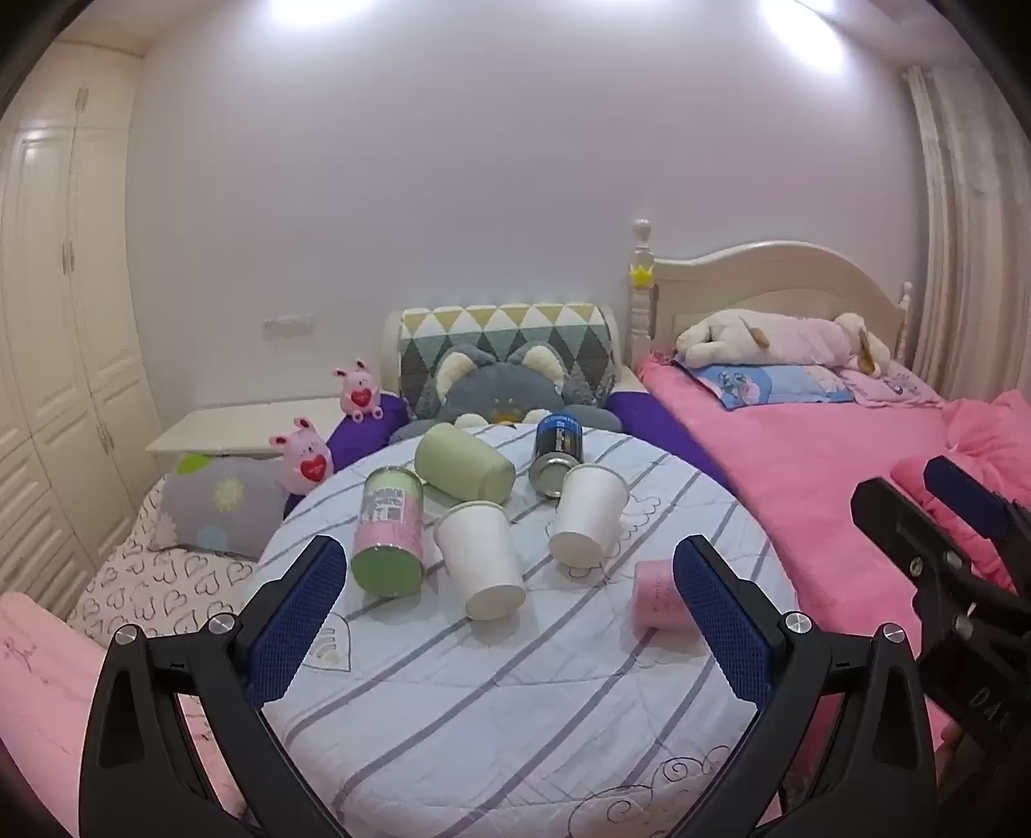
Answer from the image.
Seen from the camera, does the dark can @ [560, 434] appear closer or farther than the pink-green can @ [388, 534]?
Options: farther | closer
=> farther
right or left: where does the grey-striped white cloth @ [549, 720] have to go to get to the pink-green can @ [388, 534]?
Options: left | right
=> left
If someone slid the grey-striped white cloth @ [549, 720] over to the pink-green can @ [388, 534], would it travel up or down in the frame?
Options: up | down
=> up
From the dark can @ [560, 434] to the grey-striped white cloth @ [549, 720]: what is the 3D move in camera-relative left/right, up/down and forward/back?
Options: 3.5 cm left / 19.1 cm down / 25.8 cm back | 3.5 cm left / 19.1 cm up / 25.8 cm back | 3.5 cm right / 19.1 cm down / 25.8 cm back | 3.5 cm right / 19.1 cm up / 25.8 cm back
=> 3.5 cm left / 19.1 cm down / 25.8 cm back
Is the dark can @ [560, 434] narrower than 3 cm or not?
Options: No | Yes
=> No
